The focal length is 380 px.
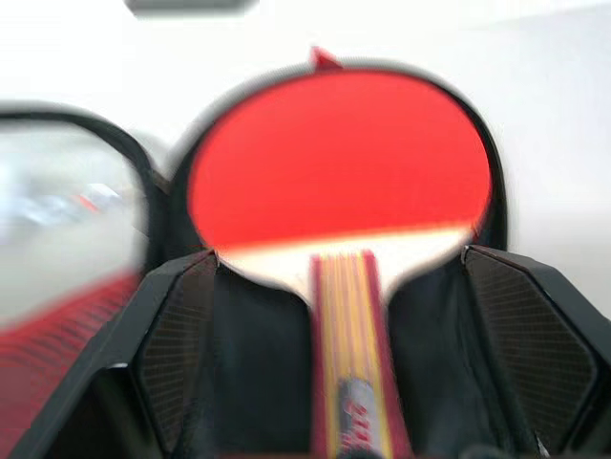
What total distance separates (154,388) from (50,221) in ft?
0.765

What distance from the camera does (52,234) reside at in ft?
0.782

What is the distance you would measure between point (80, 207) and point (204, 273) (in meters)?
0.201

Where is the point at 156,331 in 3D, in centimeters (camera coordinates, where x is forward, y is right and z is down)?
(6.6, -2.5, 1.8)

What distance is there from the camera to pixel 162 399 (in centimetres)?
6.6

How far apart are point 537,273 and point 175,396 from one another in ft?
0.246

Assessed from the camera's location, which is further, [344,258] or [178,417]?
[344,258]

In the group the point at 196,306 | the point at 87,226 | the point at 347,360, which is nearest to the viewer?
the point at 196,306

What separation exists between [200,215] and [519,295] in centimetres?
17.5

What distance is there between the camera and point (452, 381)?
0.150m

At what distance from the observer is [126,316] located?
0.219 ft

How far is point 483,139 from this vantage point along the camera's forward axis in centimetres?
23.4

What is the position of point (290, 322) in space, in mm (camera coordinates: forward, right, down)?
(174, -4, 43)

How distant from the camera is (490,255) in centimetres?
9.3

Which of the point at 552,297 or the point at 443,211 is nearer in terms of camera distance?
the point at 552,297

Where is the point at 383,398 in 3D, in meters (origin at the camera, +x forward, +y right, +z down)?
(0.138, 0.031, 0.062)

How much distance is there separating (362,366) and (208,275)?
7.9 cm

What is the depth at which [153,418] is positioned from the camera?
6.4cm

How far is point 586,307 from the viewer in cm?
6.8

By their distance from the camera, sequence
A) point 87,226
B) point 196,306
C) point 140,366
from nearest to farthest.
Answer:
point 140,366, point 196,306, point 87,226

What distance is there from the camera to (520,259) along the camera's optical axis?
0.084m

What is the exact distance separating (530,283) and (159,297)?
72mm

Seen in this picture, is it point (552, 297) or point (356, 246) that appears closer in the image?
point (552, 297)
